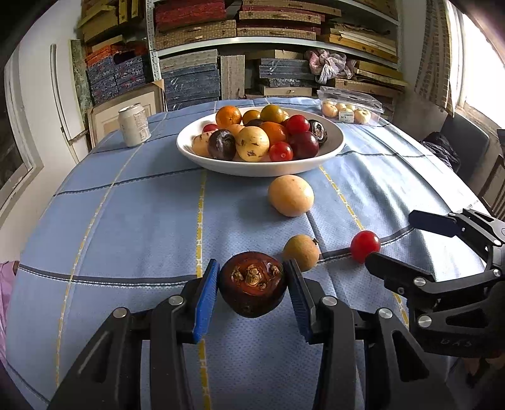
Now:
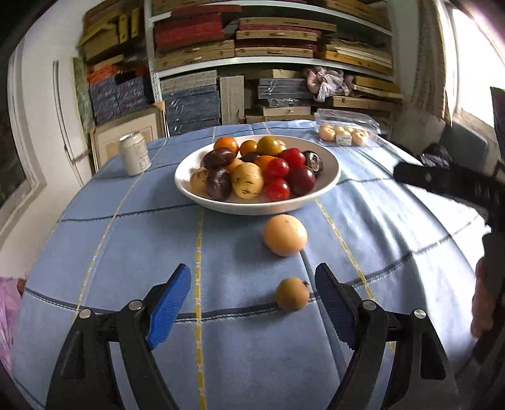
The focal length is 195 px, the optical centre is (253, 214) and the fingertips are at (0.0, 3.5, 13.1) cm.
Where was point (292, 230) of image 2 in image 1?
[298, 189]
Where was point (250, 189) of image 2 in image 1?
[255, 151]
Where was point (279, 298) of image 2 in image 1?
[287, 257]
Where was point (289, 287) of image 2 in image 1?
[298, 244]
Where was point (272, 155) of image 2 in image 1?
[276, 122]
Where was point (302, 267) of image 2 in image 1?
[309, 229]
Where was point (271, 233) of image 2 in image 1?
[277, 192]
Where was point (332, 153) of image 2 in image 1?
[335, 125]
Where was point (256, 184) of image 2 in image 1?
[261, 147]
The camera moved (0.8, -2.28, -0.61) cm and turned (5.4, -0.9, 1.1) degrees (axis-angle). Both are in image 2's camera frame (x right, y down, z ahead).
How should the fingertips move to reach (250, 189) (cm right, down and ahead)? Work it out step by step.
Same point in image 1: (255, 151)
Lens distortion: too large to triangulate
Depth by eye: about 23.2 cm
Right of the camera = (x - centre x) * depth / focal length = (250 - 253) * 23.2 / 195 = -0.4 cm
Down from the camera = (y - centre y) * depth / focal length = (189 - 214) * 23.2 / 195 = -3.0 cm
Offset = (right, down, depth) - fingertips = (-0.4, -3.0, 23.2) - (0.0, 3.5, 13.1) = (-0.4, -6.5, 10.1) cm
Between the fingers? no
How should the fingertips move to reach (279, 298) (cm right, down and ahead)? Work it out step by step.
Same point in image 1: (287, 257)
Lens distortion: too large to triangulate
Depth by eye: about 14.3 cm
Right of the camera: about 2.1 cm
Down from the camera: about 6.7 cm
Offset = (right, down, depth) - fingertips = (2.1, 6.7, 14.3) - (0.0, 3.5, 13.1) = (2.1, 3.2, 1.2) cm
Between the fingers? no
